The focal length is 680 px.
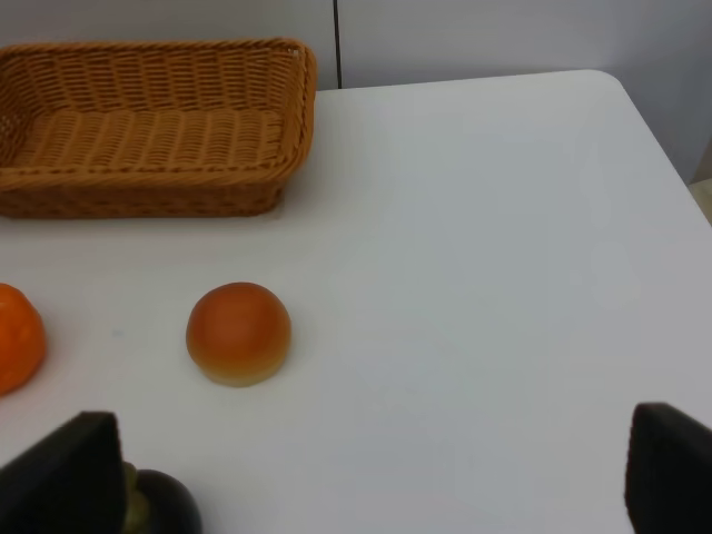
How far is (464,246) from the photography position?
0.529 metres

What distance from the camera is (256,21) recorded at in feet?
2.160

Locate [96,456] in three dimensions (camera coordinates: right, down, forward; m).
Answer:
(-0.040, 0.029, 0.104)

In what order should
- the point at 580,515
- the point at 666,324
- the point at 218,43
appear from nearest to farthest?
the point at 580,515, the point at 666,324, the point at 218,43

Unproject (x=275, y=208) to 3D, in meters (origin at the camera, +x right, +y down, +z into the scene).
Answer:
(-0.068, -0.049, 0.557)

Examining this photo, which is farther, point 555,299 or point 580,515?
point 555,299

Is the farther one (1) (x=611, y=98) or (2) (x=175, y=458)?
(1) (x=611, y=98)

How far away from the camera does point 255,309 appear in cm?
42.1

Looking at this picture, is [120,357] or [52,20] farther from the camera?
[52,20]

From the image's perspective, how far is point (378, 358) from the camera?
45.6cm

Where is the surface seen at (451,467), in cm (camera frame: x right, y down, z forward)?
(5.5, 11.8, 40.3)

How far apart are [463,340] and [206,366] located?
6.80 inches

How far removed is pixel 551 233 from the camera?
21.22 inches

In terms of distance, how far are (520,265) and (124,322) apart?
0.292 meters

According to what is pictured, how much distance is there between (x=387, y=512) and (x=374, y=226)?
234 millimetres

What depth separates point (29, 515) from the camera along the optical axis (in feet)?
0.279

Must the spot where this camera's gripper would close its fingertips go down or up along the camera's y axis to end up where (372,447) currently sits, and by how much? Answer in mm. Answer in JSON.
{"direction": "down", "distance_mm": 79}

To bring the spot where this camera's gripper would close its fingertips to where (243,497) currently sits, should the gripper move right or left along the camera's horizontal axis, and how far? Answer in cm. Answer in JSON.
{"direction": "left", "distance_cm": 6.9}

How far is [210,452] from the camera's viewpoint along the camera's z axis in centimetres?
41.0

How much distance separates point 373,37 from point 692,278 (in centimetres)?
37.3

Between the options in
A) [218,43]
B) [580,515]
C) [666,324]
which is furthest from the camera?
[218,43]

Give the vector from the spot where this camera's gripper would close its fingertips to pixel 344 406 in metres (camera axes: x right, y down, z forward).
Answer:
(-0.011, 0.058, 0.311)

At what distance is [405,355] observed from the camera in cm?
45.8

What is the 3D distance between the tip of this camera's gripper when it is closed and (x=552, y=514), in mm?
304

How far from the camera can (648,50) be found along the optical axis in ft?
2.311

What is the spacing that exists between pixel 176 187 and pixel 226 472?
20.8 centimetres

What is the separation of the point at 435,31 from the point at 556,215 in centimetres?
24.3
